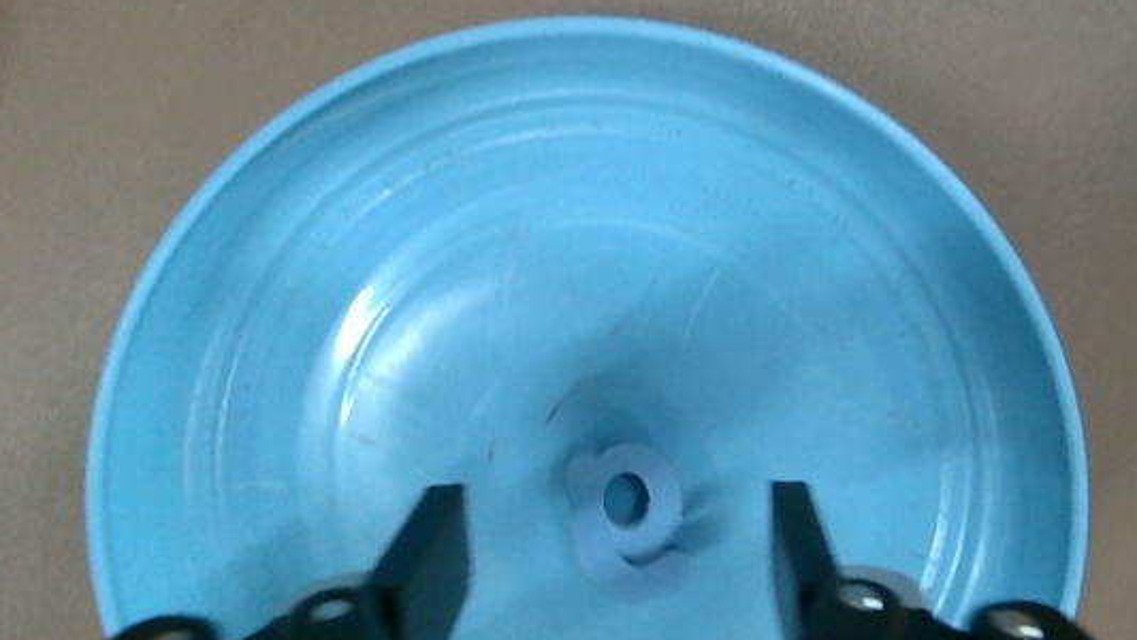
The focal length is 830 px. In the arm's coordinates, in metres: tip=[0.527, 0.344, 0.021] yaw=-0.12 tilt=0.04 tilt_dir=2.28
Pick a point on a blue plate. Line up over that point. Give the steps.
Blue plate: at (606, 274)
Spot straight below the gripper: (622, 484)
Error right in the image ≈ -0.003 m
Error up in the image ≈ 0.046 m
Image right, in the arm's axes = (cos(yaw), sin(yaw)) = (cos(-0.12), sin(-0.12)) = (0.993, -0.120)
Image up, in the arm's axes = (-sin(yaw), cos(yaw)) = (0.120, 0.993)
Move = error right * image right + error up * image up = -0.003 * (0.993, -0.120) + 0.046 * (0.120, 0.993) = (0.003, 0.046) m
Goal = tip + move = (0.527, 0.344) + (0.003, 0.046) = (0.530, 0.390) m
Distance to move = sqrt(0.003^2 + 0.046^2) = 0.046 m
Already lined up (within 0.02 m)? 0.046 >= 0.02, so no
